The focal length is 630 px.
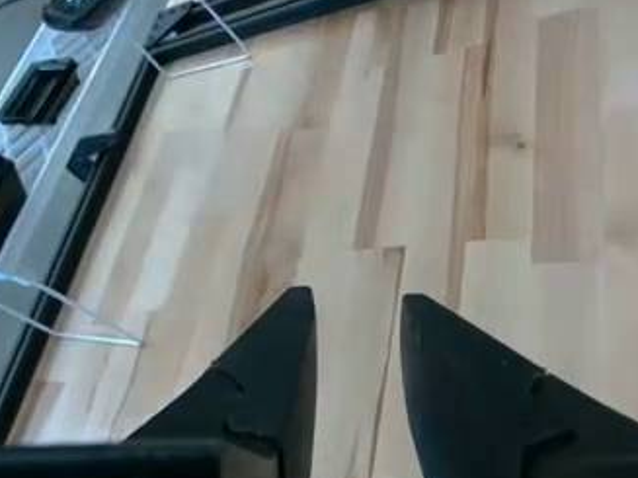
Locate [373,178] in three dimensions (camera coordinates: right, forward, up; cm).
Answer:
(4.3, 49.9, 4.8)

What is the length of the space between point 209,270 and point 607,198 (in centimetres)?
31.3

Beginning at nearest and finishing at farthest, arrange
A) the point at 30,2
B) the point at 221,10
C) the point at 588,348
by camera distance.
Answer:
the point at 588,348
the point at 221,10
the point at 30,2

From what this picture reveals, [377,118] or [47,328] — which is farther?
[47,328]

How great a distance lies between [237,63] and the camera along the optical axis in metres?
0.675

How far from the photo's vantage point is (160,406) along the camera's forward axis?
0.493m

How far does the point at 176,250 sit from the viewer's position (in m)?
0.575

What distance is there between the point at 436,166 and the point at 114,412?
322 millimetres

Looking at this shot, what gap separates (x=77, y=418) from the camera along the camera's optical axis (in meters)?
0.531

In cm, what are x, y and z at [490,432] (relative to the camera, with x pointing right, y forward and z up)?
(1.8, 6.9, -2.1)

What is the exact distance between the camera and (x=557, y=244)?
39.6 centimetres

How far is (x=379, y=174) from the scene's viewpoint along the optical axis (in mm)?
497

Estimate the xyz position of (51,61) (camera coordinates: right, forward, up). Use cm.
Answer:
(-22.6, 51.9, 15.0)

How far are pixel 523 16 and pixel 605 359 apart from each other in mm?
288

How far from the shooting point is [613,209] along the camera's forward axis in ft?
1.275

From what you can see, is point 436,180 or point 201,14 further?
point 201,14

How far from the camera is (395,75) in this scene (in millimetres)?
543

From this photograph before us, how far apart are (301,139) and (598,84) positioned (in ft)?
0.807

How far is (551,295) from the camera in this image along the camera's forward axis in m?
0.382

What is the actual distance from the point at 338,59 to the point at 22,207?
1.024 feet

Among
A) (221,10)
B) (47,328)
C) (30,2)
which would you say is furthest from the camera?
(30,2)

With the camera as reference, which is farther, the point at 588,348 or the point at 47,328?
the point at 47,328

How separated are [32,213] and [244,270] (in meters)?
0.168
